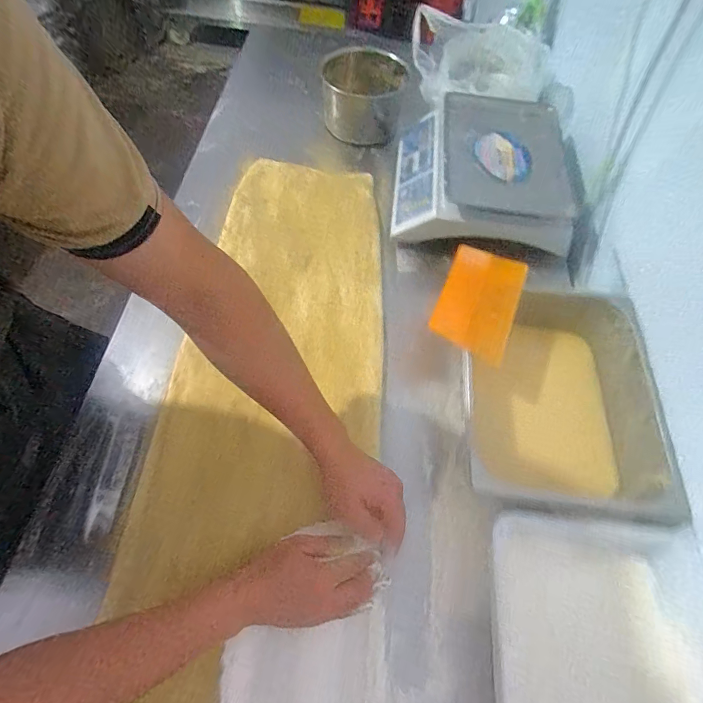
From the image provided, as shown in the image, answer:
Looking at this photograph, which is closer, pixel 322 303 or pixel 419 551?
pixel 419 551

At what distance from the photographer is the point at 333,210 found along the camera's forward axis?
806 mm

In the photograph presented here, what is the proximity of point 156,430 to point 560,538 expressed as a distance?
56.3 centimetres

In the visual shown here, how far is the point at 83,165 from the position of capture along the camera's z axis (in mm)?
255

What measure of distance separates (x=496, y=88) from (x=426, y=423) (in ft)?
3.184

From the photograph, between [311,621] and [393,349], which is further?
[393,349]

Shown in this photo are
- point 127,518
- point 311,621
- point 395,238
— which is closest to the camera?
point 311,621

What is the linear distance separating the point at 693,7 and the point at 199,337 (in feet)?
2.682

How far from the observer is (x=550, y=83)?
0.853m

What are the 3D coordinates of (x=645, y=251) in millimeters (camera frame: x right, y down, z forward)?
(620, -211, 824)

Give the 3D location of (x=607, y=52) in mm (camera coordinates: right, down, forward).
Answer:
(481, -562, 735)

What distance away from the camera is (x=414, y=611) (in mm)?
494

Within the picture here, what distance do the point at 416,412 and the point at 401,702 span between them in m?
0.345

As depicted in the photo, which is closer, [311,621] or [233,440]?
[311,621]

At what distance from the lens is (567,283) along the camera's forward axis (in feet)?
2.429

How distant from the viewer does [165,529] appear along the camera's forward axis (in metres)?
0.502

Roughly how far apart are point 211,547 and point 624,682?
1.628ft

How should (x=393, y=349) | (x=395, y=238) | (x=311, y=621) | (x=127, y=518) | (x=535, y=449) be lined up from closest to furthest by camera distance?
(x=311, y=621) → (x=127, y=518) → (x=535, y=449) → (x=393, y=349) → (x=395, y=238)

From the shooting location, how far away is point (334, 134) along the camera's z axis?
93.2 cm

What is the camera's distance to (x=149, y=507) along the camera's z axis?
0.514 metres

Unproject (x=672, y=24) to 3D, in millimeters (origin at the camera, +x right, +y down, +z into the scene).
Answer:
(493, -502, 601)

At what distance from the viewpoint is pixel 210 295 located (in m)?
0.391

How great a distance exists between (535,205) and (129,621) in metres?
0.797
